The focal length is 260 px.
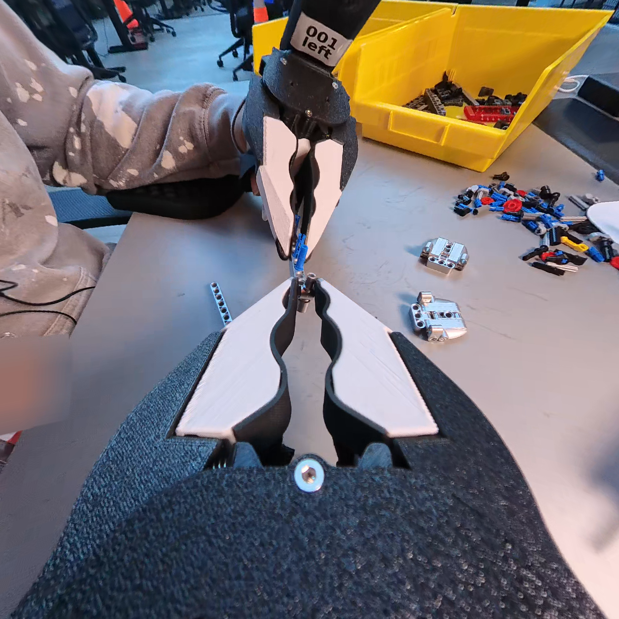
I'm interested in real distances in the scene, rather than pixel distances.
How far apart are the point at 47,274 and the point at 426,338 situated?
1.062 ft

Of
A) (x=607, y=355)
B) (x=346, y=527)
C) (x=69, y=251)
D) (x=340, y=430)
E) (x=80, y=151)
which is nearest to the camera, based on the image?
(x=346, y=527)

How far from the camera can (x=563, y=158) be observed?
13.33 inches

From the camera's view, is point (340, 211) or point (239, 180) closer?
point (340, 211)

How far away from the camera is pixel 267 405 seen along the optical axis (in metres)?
0.070

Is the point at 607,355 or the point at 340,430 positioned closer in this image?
the point at 340,430

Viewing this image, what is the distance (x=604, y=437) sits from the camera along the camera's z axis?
0.160 metres

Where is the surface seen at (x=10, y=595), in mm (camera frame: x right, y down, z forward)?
(-155, 148, 135)

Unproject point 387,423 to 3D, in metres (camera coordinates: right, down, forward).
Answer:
(0.020, 0.029, 0.066)

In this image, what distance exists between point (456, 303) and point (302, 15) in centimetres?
23.5

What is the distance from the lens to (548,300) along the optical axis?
21.8 centimetres

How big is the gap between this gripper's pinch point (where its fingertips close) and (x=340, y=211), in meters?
0.185

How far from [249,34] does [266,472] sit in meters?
3.441

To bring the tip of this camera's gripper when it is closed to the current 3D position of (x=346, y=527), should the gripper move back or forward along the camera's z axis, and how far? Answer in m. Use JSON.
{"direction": "back", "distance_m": 0.108}

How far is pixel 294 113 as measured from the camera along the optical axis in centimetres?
19.7

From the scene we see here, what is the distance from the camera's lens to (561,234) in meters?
0.250

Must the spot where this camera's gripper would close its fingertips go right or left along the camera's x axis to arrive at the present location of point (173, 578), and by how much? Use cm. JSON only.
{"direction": "left", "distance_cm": 2.1}

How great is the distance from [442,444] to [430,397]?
0.044 ft

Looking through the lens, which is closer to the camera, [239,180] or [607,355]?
[607,355]

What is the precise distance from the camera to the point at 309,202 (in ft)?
0.627

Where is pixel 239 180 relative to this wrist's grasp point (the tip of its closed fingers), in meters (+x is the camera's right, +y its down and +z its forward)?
(-0.091, -0.153, 0.184)

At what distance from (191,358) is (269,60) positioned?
228mm

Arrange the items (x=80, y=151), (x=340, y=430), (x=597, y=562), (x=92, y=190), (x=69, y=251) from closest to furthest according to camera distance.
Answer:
(x=340, y=430) < (x=597, y=562) < (x=69, y=251) < (x=80, y=151) < (x=92, y=190)

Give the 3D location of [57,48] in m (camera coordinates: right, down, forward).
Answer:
(-2.419, -2.499, 2.490)

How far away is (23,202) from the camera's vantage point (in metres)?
0.222

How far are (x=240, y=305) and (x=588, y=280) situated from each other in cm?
30.7

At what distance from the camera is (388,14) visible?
50.7cm
